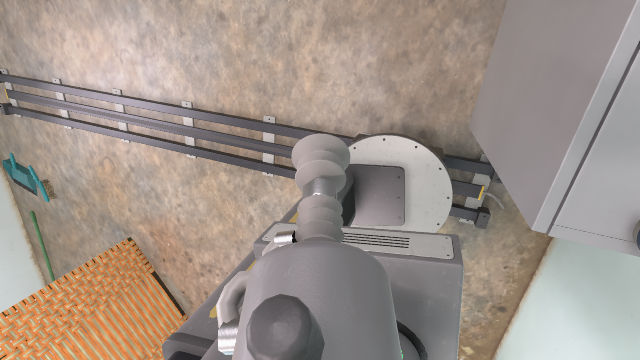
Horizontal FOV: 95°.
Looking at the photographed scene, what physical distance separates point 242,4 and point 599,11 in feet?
3.946

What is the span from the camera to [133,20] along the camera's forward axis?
141.1 cm

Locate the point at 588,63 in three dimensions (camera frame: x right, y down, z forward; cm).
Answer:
(32.3, -14.0, 35.3)

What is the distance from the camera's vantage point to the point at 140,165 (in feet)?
5.744

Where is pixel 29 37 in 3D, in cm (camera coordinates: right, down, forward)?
(-165.8, -81.3, 167.4)

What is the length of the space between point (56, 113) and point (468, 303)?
2.578 m

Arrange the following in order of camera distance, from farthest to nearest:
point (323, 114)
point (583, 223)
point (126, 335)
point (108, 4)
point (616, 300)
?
1. point (126, 335)
2. point (108, 4)
3. point (323, 114)
4. point (616, 300)
5. point (583, 223)

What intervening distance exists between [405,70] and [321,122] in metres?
0.397

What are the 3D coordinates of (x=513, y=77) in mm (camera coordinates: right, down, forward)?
(421, -223, 639)

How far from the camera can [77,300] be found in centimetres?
166.0

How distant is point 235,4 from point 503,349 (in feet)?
6.304

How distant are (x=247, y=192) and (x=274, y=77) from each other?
2.012ft

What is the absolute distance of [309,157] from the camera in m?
0.113

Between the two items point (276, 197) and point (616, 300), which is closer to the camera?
point (616, 300)

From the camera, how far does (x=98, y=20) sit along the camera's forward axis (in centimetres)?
147.7

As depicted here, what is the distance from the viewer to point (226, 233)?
1719 mm

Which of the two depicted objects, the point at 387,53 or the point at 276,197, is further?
the point at 276,197

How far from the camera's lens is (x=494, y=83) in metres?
0.797

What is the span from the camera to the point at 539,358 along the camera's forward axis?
3.455 ft

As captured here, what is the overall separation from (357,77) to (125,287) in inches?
75.31

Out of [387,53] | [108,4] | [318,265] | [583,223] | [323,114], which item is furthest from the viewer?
[108,4]

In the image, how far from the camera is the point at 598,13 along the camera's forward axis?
356 millimetres

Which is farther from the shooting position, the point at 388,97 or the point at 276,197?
the point at 276,197
